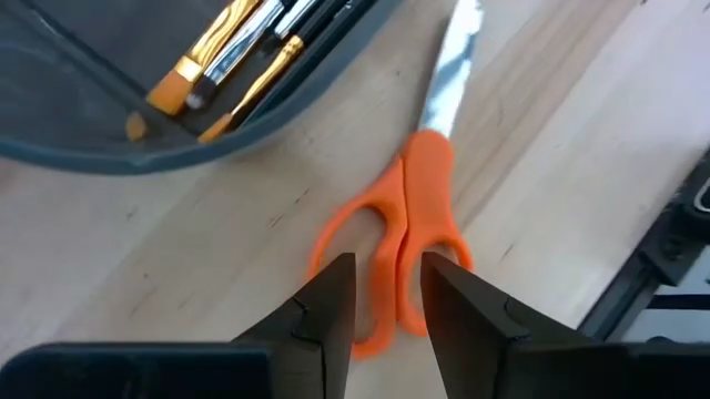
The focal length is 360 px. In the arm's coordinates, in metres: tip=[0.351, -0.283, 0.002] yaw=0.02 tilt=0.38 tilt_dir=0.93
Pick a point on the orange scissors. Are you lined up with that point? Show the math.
Orange scissors: pixel (411, 197)
Where the gripper would land: (385, 261)
Offset right in the image: about 0.009 m
Offset up in the image: about 0.021 m
Image right, in the arm's axes = (cos(yaw), sin(yaw)) = (cos(0.02), sin(0.02)) = (1.000, 0.020)
Image up, in the arm's axes = (-sin(yaw), cos(yaw)) = (-0.020, 1.000)
Move = offset right * image right + offset up * image up = 0.009 * (1.000, 0.020) + 0.021 * (-0.020, 1.000) = (0.009, 0.021) m
New position = tip + move = (0.351, -0.283) + (0.009, 0.021) = (0.360, -0.262) m
Distance to move = sqrt(0.009^2 + 0.021^2) = 0.023 m
Lined up (within 0.02 m)? 0.023 >= 0.02, so no
